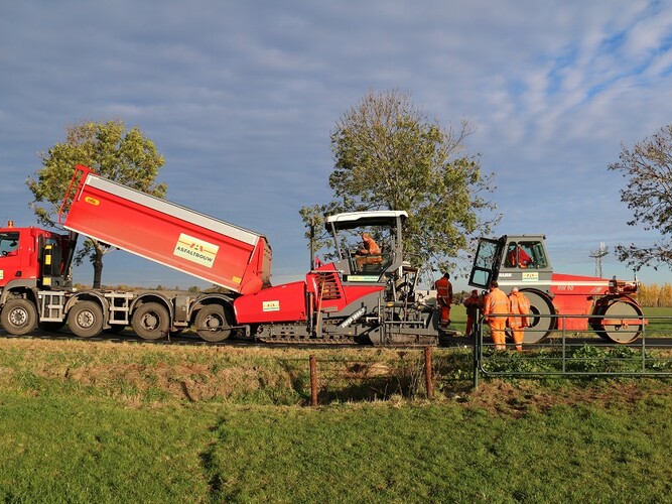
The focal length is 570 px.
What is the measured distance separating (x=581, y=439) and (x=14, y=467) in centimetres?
725

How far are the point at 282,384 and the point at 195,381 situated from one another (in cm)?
185

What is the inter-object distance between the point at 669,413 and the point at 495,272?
7.00m

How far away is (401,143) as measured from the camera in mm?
20336

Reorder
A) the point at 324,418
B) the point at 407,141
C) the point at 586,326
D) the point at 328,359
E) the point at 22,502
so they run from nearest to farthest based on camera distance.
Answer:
the point at 22,502, the point at 324,418, the point at 328,359, the point at 586,326, the point at 407,141

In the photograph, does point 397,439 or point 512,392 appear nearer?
point 397,439

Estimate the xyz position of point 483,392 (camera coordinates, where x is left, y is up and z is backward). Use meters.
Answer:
(-2.60, -2.48, -10.17)

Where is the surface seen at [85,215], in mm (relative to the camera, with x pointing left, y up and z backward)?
(6723, 985, -15334)

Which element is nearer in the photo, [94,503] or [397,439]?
[94,503]

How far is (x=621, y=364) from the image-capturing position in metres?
11.1

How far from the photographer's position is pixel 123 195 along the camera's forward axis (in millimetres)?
15305

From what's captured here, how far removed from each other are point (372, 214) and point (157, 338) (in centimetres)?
668

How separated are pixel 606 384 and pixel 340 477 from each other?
19.8 feet

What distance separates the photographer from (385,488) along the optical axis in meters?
6.28

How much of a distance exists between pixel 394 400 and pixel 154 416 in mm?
4109

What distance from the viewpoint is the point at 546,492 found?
6.17 metres

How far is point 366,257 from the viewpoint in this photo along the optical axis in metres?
14.9

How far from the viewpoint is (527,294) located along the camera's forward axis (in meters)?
15.2

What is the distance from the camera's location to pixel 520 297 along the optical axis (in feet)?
44.0

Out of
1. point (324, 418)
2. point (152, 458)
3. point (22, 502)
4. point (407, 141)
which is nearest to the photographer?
point (22, 502)

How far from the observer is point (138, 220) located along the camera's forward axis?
15.3m

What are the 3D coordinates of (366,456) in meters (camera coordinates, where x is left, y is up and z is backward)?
(-0.38, -2.59, -7.29)

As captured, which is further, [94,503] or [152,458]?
[152,458]
